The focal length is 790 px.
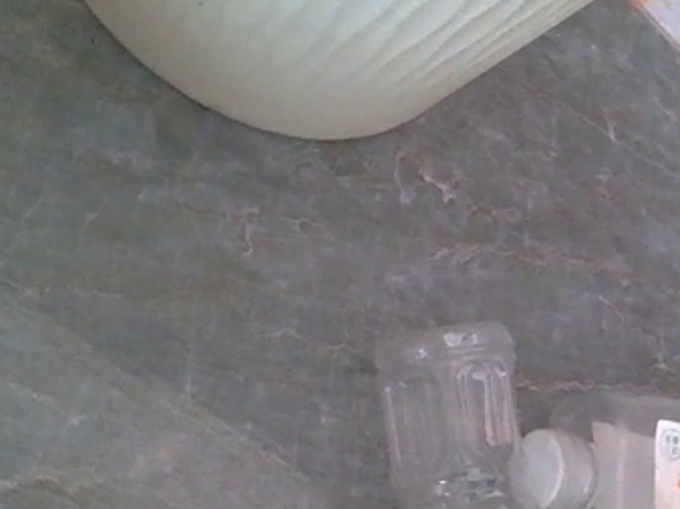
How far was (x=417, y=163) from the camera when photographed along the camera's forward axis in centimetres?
40.2

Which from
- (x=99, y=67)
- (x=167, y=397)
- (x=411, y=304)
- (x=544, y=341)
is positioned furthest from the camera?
(x=544, y=341)

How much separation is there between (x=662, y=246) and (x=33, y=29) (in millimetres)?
352

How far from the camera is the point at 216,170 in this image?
354 millimetres

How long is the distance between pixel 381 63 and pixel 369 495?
0.592 ft

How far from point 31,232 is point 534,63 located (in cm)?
28.8

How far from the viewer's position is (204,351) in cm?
32.9

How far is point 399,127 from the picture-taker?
40.4 centimetres

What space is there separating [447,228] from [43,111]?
18.7 centimetres

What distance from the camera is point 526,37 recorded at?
303mm

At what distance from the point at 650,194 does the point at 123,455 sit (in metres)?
0.342

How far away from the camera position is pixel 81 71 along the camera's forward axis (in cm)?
34.1

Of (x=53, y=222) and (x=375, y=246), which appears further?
(x=375, y=246)

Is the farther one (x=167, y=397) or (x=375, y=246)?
(x=375, y=246)

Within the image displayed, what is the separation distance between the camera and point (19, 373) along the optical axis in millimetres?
298

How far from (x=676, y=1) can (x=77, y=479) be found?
45.7cm

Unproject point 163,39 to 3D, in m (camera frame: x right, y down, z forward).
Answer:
(-0.067, -0.083, 0.328)

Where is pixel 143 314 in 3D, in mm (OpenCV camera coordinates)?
(-76, 24, 323)

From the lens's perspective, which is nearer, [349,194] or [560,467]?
[560,467]

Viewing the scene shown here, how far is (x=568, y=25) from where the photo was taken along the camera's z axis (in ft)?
1.581

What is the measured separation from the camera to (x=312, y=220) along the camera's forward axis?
367 millimetres

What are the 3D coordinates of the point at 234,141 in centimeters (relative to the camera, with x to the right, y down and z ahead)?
(-4.5, -4.8, 36.2)

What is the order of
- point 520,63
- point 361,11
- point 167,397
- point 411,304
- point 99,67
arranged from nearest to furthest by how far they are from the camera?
point 361,11 < point 167,397 < point 99,67 < point 411,304 < point 520,63
